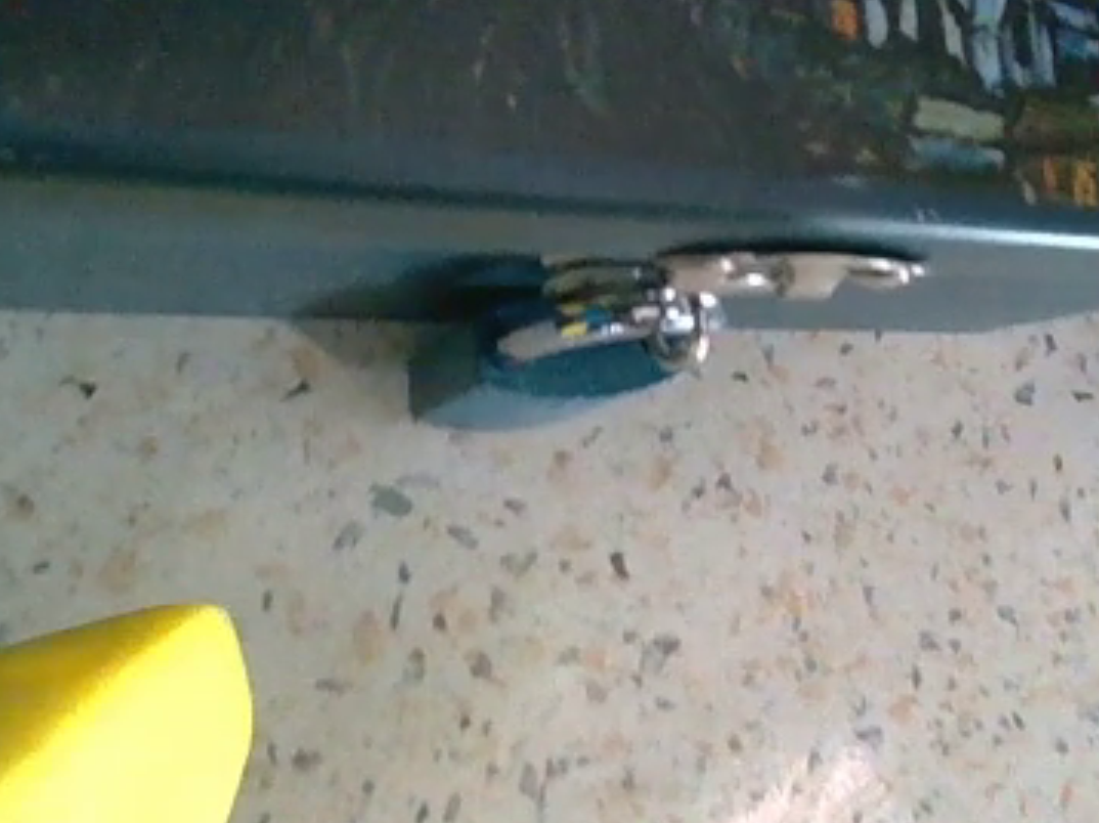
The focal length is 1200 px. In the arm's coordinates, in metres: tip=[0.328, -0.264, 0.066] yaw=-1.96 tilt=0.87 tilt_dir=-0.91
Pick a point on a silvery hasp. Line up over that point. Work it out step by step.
Silvery hasp: pixel (784, 274)
Spot straight below the gripper: (493, 630)
Gap right in the picture ≈ -0.002 m
Gap up in the picture ≈ 0.029 m
Picture right, in the arm's axes = (cos(yaw), sin(yaw)) = (cos(-1.96), sin(-1.96)) = (-0.379, -0.925)
Picture up, in the arm's axes = (-sin(yaw), cos(yaw)) = (0.925, -0.379)
Move = gap right × picture right + gap up × picture up = -0.002 × (-0.379, -0.925) + 0.029 × (0.925, -0.379) = (0.028, -0.009) m
Goal = tip + move = (0.328, -0.264) + (0.028, -0.009) = (0.356, -0.273) m
Distance to move = √(0.028² + (-0.009)²) = 0.029 m
Lined up to begin with (within 0.02 m)? 0.029 ≥ 0.02, so no
